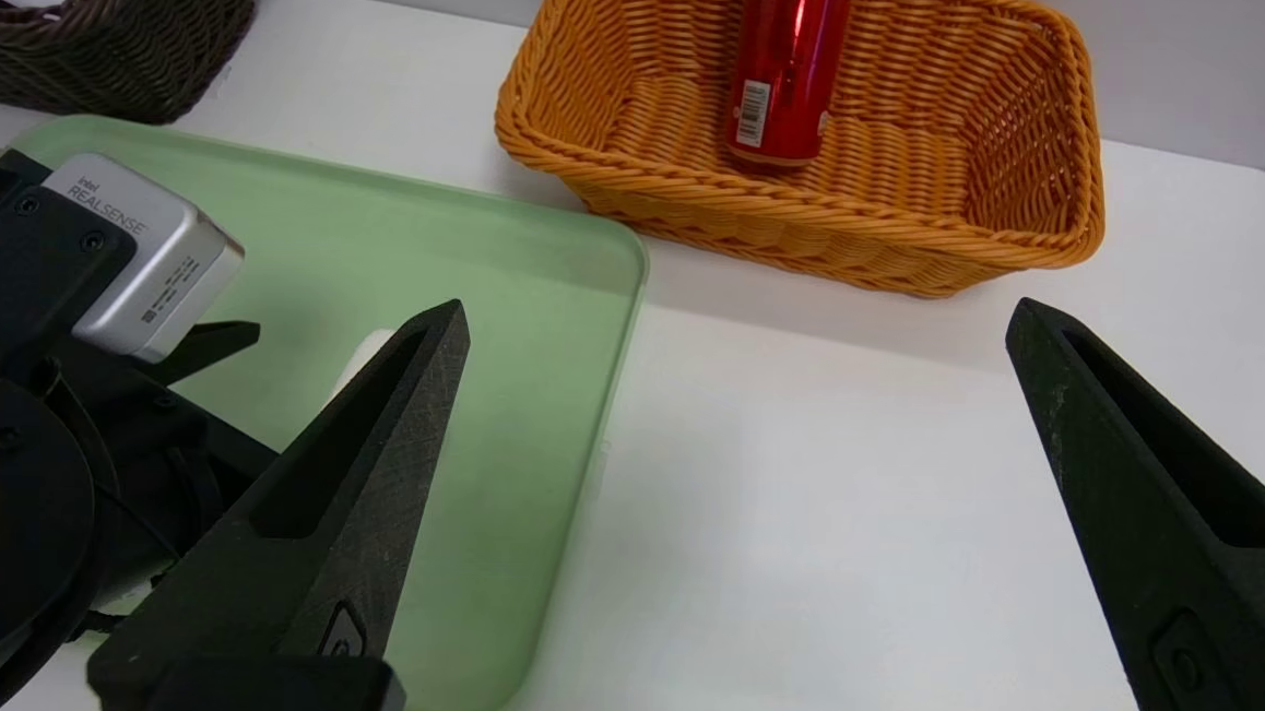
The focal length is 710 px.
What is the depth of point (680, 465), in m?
0.350
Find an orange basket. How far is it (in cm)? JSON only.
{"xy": [953, 249], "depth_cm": 32.0}
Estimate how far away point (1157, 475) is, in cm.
7.7
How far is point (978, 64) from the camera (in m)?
0.429
